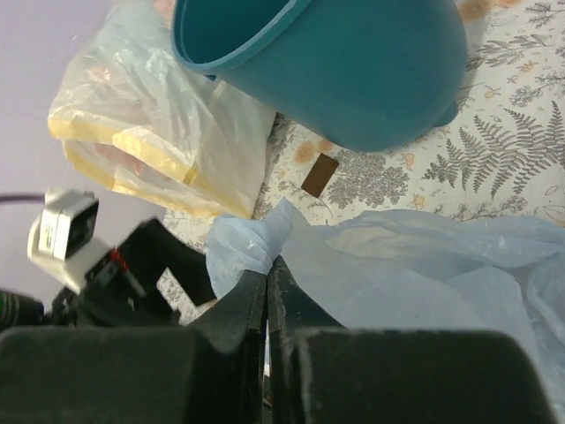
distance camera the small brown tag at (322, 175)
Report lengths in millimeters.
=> Roughly 553 mm from the viewpoint.
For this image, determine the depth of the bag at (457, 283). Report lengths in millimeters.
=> 330 mm from the camera.
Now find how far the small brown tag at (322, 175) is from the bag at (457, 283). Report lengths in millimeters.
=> Roughly 267 mm.
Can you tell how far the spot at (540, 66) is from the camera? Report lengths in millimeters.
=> That's 408 mm.
